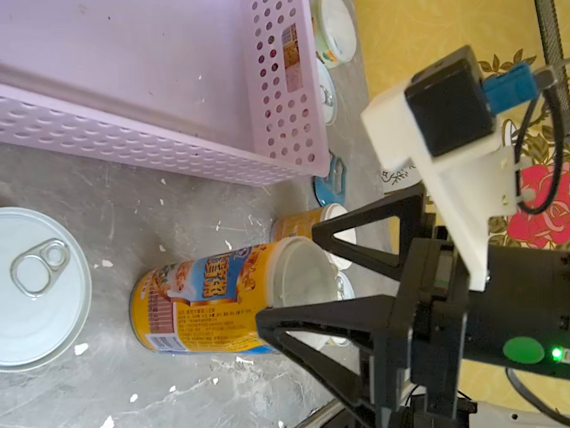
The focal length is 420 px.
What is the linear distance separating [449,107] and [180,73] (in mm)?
290

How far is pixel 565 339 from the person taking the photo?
19.2 cm

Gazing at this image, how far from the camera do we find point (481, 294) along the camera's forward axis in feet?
0.673

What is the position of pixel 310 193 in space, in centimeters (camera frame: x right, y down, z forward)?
(2.9, -2.3, 57.5)

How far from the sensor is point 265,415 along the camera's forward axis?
16.32 inches

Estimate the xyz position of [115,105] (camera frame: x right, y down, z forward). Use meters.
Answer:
(-0.138, -0.081, 0.333)

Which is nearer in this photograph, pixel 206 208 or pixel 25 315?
pixel 25 315

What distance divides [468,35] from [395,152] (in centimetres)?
71.8

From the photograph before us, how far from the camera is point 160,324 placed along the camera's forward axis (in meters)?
0.290

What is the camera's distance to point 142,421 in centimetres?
29.7

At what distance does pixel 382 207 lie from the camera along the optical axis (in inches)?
11.12

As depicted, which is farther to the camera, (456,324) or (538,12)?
(538,12)

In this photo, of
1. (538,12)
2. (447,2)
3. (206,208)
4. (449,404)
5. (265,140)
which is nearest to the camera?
(449,404)

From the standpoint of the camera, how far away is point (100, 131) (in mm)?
248

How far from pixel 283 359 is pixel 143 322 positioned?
0.202m

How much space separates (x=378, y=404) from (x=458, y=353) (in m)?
0.040

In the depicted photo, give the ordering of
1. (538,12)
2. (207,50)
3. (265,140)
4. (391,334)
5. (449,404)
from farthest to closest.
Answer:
(538,12) > (265,140) > (207,50) > (449,404) > (391,334)

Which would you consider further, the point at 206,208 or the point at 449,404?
the point at 206,208

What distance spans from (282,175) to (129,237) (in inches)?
6.03

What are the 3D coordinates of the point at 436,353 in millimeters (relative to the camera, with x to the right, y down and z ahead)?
(64, 57, 189)

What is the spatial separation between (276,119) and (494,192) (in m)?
0.300

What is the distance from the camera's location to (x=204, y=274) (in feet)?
0.900

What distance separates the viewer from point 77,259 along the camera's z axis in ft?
0.727
